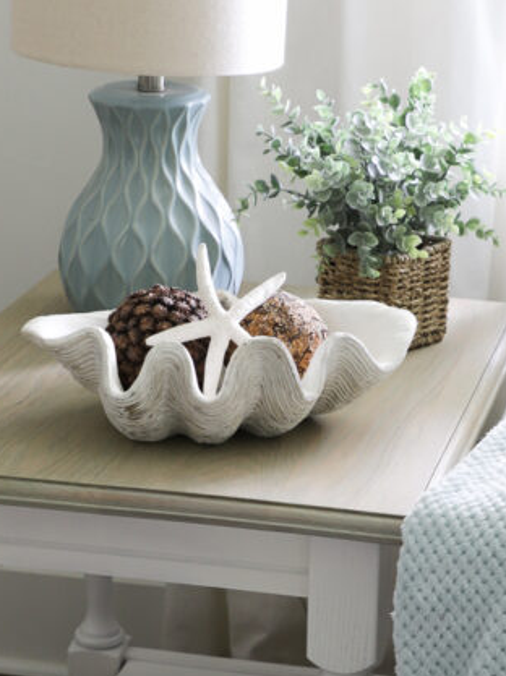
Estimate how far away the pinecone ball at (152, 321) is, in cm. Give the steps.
Edge pixels: (131, 294), (131, 386)
Real size ≈ 8.0 cm
Size in the image = 386 - 294 = 92 px
Focal length ≈ 1680 px
Depth = focal length * real size / size in the image = 1680 * 8.0 / 92 = 146.1 cm
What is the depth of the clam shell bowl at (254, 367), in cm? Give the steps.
Edge pixels: (24, 336), (411, 316)
Real size ≈ 32.8 cm
Size in the image = sqrt((411 - 24)^2 + (336 - 316)^2) = 388 px
Depth = focal length * real size / size in the image = 1680 * 32.8 / 388 = 142.0 cm
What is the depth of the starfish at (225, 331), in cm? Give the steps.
Edge pixels: (282, 271), (204, 397)
Real size ≈ 12.6 cm
Size in the image = sqrt((282 - 204)^2 + (397 - 271)^2) = 148 px
Depth = focal length * real size / size in the image = 1680 * 12.6 / 148 = 143.0 cm
